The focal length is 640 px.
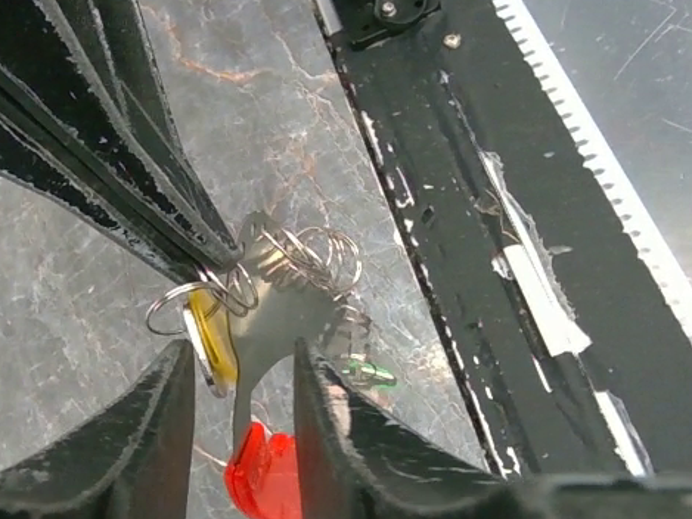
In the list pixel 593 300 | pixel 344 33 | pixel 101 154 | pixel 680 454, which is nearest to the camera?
pixel 101 154

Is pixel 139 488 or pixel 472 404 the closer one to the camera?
pixel 139 488

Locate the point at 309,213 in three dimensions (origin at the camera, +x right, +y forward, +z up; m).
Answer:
(-0.026, 0.436, 0.032)

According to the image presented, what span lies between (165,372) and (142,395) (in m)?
0.013

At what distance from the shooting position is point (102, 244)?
1.529 ft

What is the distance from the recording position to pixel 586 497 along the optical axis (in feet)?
0.114

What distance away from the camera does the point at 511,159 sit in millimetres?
417

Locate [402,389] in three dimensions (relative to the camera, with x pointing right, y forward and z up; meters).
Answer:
(0.031, 0.380, -0.076)

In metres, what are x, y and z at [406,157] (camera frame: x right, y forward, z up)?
(0.038, 0.436, 0.068)

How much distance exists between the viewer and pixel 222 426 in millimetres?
394

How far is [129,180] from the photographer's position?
0.376 feet

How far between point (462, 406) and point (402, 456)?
29.7cm

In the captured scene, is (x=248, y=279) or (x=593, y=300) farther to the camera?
(x=593, y=300)

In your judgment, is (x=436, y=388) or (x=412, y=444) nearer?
(x=412, y=444)

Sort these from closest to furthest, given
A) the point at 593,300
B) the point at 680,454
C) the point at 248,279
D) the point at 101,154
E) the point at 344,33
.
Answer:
the point at 101,154, the point at 248,279, the point at 680,454, the point at 593,300, the point at 344,33

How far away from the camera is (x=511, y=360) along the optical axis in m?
0.373

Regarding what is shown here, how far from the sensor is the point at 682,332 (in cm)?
35.9

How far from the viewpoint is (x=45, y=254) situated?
0.475 metres

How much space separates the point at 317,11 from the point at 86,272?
271 mm

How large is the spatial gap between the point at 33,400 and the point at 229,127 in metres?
0.248

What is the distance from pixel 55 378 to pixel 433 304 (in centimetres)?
26.8

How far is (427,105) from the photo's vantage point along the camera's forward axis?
44.7 cm

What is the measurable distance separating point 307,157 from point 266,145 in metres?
0.035
